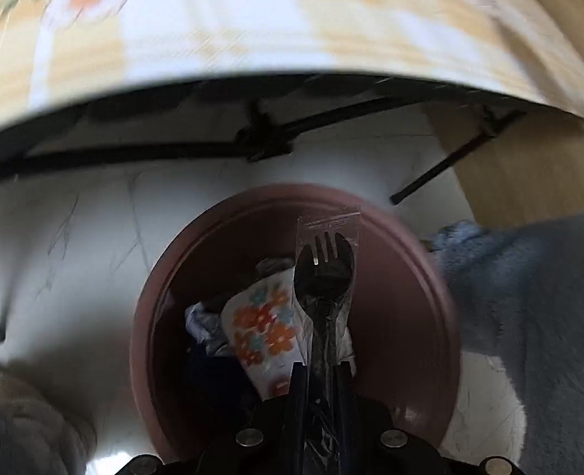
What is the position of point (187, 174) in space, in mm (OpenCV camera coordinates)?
(-189, -116, 598)

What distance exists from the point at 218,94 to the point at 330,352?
0.086m

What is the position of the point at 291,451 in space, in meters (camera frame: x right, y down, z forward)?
(-0.001, 0.049, 0.069)

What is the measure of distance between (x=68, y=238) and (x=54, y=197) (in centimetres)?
8.4

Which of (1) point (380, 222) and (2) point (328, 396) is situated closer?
(2) point (328, 396)

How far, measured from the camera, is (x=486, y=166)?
2.566 feet

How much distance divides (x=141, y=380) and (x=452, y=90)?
22.1cm

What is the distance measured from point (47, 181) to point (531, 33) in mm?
724

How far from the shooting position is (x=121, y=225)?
52.9cm

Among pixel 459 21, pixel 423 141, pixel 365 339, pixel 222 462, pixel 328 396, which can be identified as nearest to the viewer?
pixel 222 462

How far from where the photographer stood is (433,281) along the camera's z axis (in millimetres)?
281

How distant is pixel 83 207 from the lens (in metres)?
0.513

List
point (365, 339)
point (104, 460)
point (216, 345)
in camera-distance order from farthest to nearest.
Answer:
point (104, 460), point (365, 339), point (216, 345)

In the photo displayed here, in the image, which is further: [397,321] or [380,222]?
[397,321]

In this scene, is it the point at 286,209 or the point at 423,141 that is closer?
the point at 286,209

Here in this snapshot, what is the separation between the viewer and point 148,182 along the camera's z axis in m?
0.568

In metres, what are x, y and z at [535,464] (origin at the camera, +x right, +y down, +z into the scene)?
(0.189, 0.171, 0.174)

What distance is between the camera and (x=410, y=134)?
852mm

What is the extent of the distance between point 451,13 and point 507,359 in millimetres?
313

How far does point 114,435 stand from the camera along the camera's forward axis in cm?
42.1

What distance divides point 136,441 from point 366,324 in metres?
0.402

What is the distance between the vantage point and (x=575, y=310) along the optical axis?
212 mm

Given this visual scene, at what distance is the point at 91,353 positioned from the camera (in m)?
0.450
